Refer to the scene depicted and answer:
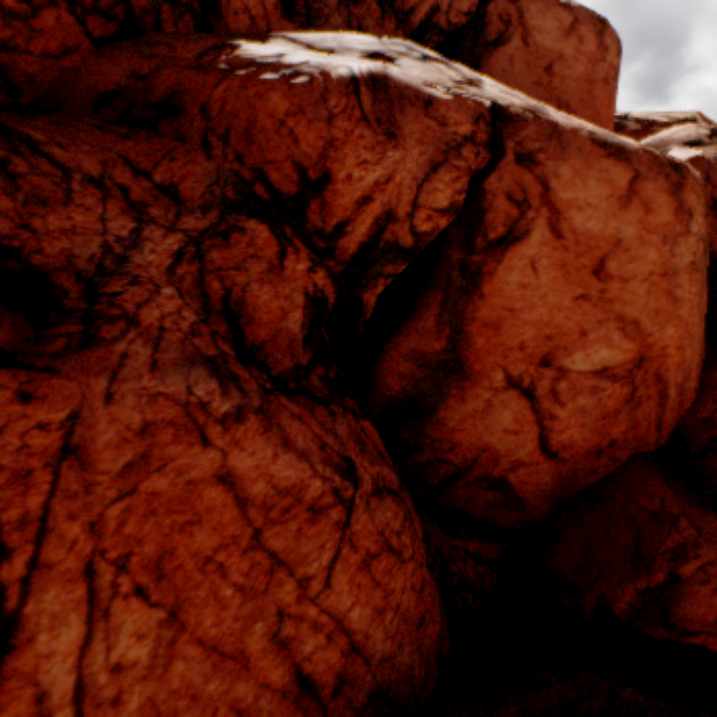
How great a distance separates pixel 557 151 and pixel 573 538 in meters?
10.1

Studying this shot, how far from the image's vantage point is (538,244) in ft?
54.8

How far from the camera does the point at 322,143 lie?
1350cm

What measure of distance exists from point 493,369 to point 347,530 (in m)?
6.31

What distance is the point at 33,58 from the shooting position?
47.4 ft

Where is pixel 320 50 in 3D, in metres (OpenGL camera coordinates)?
(-0.98, 8.33, -17.27)

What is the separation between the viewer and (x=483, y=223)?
16.4m

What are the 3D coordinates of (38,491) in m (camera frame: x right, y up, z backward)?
(-4.24, -1.73, -9.66)

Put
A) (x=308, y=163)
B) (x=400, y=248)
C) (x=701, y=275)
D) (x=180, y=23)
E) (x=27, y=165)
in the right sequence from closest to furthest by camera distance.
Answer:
(x=27, y=165) → (x=308, y=163) → (x=400, y=248) → (x=180, y=23) → (x=701, y=275)

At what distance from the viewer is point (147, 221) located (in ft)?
40.3

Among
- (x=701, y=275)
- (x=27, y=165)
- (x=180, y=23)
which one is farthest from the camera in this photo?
(x=701, y=275)

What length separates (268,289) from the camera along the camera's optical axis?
13355mm

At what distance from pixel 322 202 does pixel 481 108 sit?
535 cm

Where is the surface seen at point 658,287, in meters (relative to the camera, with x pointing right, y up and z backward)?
(8.49, 2.02, -17.66)

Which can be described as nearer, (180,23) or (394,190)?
(394,190)

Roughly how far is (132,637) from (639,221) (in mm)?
15510

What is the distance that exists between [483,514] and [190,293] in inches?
375

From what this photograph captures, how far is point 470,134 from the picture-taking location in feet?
50.3

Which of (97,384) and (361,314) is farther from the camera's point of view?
(361,314)

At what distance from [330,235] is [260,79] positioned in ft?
11.9

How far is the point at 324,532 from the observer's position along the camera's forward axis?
1198 cm

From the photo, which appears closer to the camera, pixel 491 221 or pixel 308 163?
pixel 308 163

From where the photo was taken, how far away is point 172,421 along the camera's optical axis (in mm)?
10814
